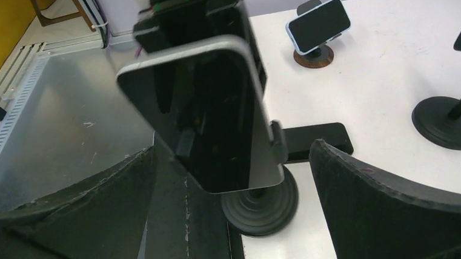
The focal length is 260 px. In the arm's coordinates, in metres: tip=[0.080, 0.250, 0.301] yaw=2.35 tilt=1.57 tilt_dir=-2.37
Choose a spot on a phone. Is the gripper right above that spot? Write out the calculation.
Phone: pixel (212, 114)
Where the gripper would land: (258, 256)
Gap right in the picture ≈ -0.010 m
Gap up in the picture ≈ 0.014 m
Picture right, in the arm's axes = (cos(yaw), sin(yaw)) = (cos(2.35), sin(2.35)) = (-0.703, 0.711)
Picture up, in the arm's axes = (-sin(yaw), cos(yaw)) = (-0.711, -0.703)
Move = gap right × picture right + gap up × picture up = -0.010 × (-0.703, 0.711) + 0.014 × (-0.711, -0.703) = (-0.003, -0.017) m
Goal = tip + move = (0.080, 0.250) + (-0.003, -0.017) = (0.077, 0.233) m
Distance to move = √((-0.003)² + (-0.017)²) = 0.017 m
Lined up (within 0.02 m)? 0.017 < 0.02, so yes
